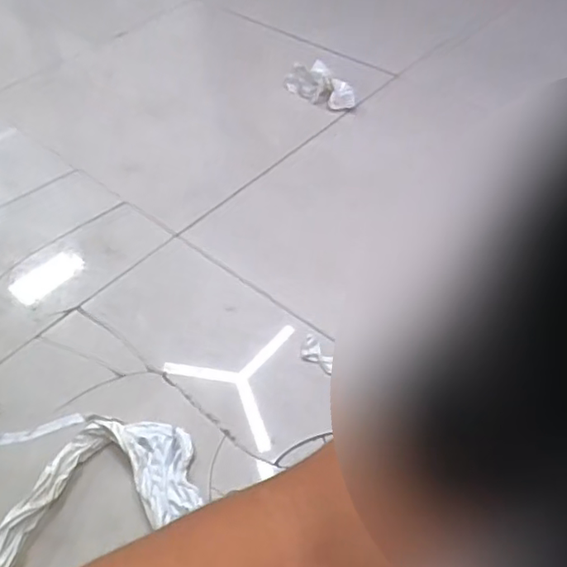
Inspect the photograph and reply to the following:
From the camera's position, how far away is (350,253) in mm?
960

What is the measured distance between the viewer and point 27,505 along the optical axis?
1.939 ft

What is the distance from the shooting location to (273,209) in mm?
946

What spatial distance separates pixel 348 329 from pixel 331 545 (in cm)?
63.2

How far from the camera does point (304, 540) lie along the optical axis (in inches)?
9.61

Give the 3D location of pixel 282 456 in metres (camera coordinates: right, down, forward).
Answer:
(-0.001, 0.196, 0.657)

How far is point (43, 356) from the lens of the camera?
2.446 ft

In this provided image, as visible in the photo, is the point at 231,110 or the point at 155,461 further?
the point at 231,110

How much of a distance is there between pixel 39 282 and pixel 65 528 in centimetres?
37.7

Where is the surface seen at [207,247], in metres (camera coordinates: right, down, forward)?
(-0.113, -0.054, 0.864)

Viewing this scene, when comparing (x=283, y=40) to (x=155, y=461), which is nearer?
(x=155, y=461)

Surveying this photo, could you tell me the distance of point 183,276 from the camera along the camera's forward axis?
823mm

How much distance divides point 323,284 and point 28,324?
42.5 centimetres

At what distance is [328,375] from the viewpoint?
71.2 centimetres

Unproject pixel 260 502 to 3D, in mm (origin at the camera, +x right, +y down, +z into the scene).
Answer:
(-10, 97, 258)

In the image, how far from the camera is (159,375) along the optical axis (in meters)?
0.725

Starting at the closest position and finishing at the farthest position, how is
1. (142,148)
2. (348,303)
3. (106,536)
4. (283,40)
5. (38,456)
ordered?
(106,536), (38,456), (348,303), (142,148), (283,40)

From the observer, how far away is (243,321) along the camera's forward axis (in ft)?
2.600

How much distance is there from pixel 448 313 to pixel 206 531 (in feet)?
2.391

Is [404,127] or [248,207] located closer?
[248,207]

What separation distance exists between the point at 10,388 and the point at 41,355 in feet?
0.179

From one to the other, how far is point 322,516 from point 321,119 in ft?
3.280

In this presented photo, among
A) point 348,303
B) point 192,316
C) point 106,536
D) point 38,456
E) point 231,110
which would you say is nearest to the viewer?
point 106,536
